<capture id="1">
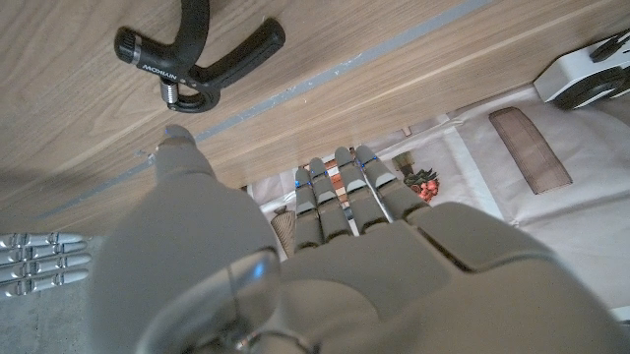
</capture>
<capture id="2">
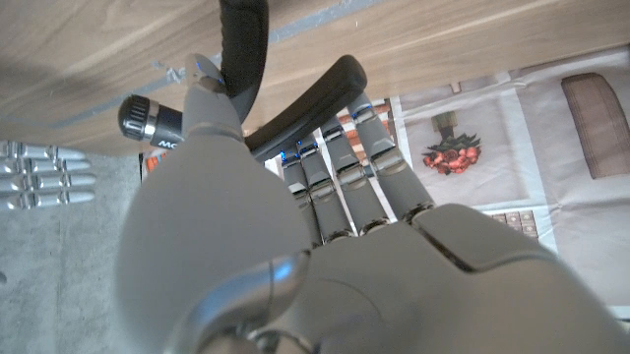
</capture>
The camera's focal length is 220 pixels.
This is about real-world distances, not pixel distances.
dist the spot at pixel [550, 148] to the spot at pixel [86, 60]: 0.721 m
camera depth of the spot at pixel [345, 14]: 0.255 m
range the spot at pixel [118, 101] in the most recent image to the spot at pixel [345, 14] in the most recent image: 0.438 m
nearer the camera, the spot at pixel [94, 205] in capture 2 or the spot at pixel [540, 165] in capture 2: the spot at pixel [540, 165] in capture 2
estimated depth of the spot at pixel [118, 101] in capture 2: 0.417 m
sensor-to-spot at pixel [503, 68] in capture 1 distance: 0.368 m
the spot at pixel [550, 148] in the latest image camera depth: 0.368 m
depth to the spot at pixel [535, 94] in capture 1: 0.428 m
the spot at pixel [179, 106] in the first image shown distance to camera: 0.256 m
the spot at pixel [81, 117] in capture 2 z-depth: 0.468 m
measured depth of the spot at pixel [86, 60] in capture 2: 0.300 m
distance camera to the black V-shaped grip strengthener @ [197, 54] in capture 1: 0.196 m
